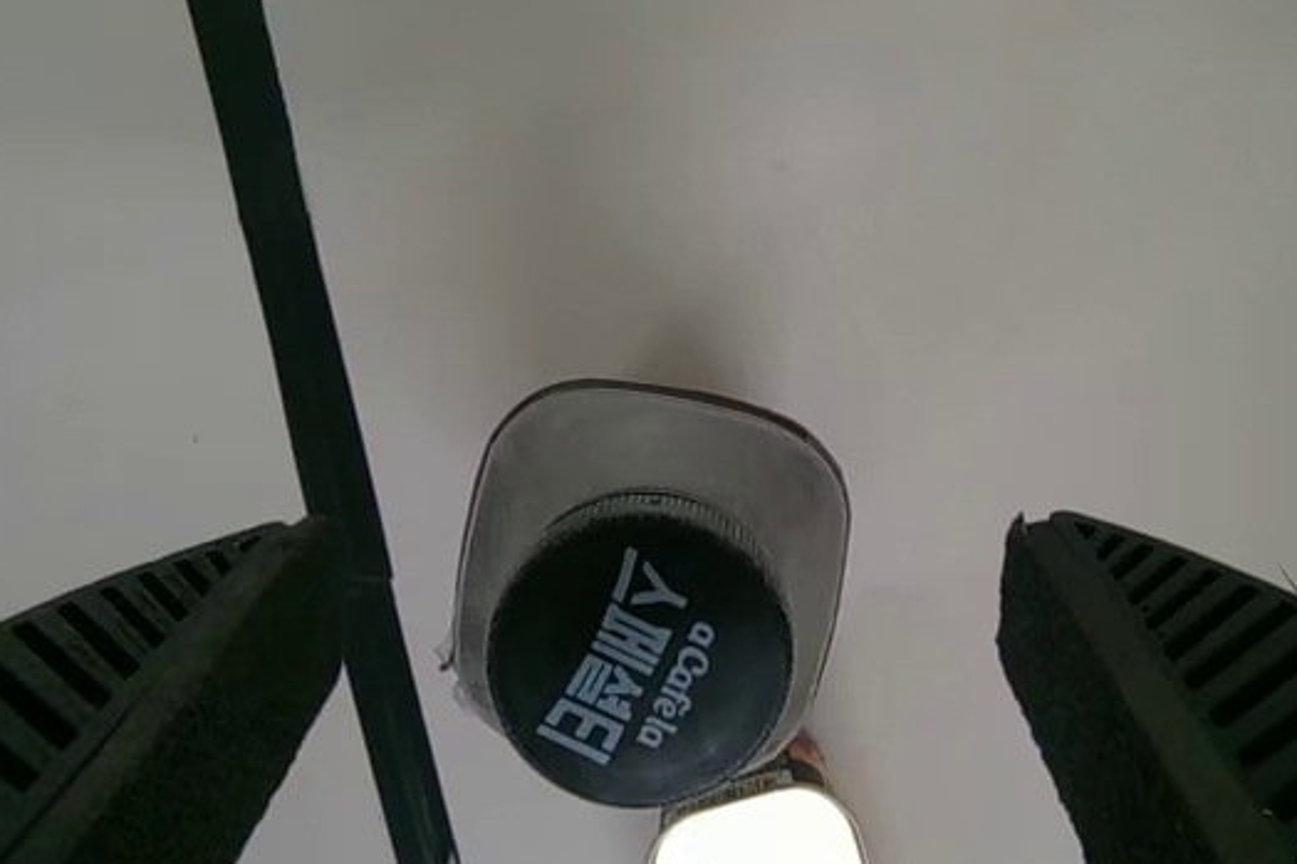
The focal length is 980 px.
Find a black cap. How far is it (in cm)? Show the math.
Pixel: (642, 637)
Endpoints: (638, 493), (638, 805)
Span in the image = 805 - 493 = 312 px
True span ≈ 4.0 cm
Distance = focal length · true span / span in the image = 980 · 4.0 / 312 = 12.6 cm
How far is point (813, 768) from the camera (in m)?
0.263
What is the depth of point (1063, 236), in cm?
28.2
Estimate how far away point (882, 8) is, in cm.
27.2
